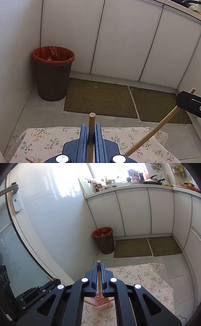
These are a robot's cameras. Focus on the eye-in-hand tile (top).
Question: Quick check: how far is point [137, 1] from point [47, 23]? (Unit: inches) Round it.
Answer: 24

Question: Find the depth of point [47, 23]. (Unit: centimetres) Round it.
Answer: 97

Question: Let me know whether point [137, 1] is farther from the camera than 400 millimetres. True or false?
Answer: true

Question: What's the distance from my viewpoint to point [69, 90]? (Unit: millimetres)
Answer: 1116

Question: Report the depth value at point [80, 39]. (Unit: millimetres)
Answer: 1046

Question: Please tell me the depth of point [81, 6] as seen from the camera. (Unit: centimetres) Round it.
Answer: 92

